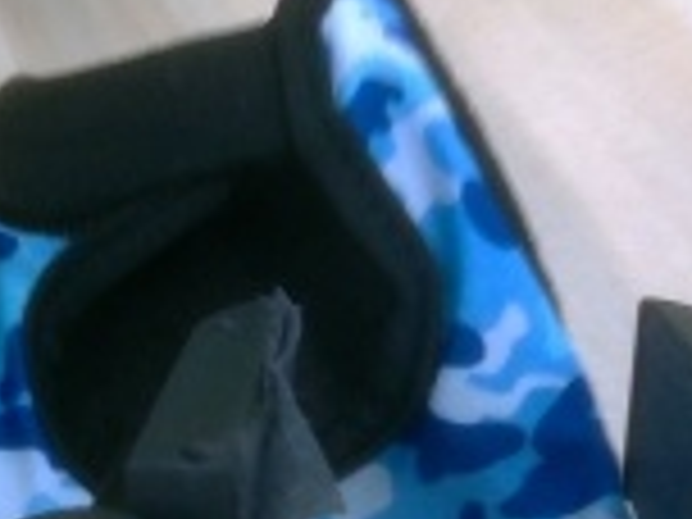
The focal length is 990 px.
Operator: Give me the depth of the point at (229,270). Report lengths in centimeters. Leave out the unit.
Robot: 10.2
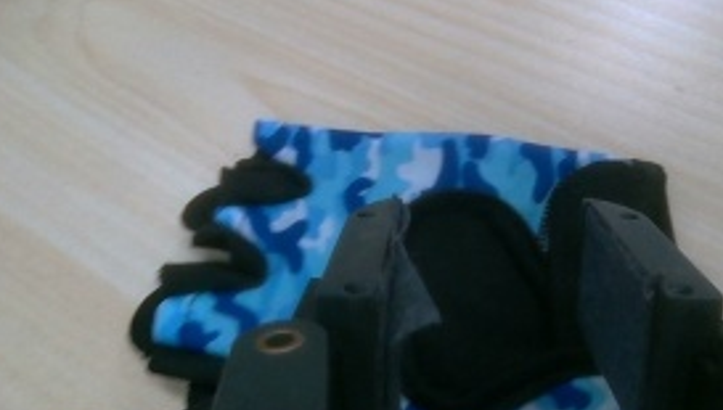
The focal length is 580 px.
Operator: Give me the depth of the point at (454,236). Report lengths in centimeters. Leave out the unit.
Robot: 12.3
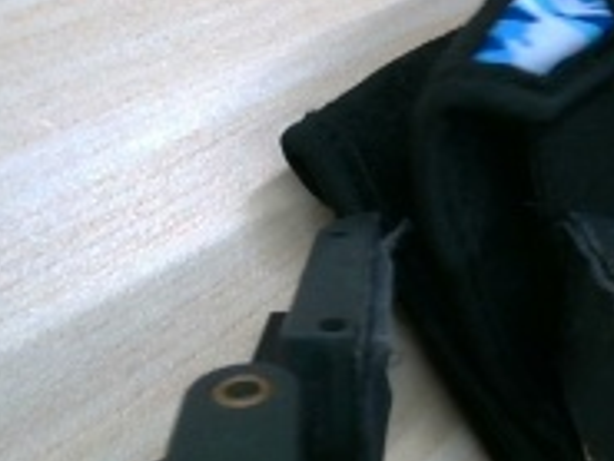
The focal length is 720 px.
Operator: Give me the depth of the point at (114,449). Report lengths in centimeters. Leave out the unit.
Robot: 9.4
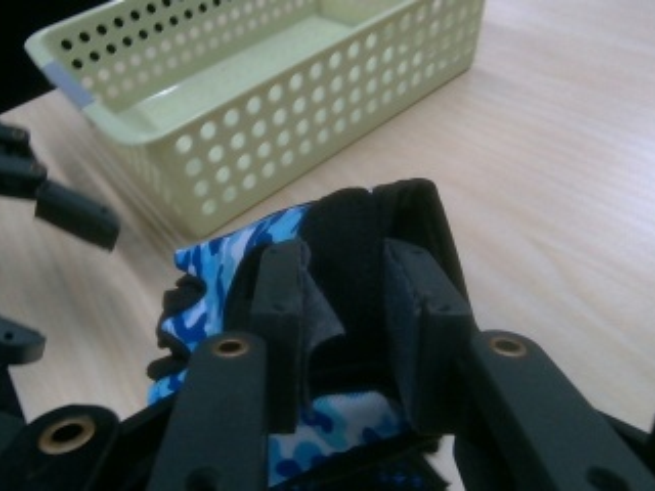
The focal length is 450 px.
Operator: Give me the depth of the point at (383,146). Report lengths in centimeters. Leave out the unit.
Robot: 31.6
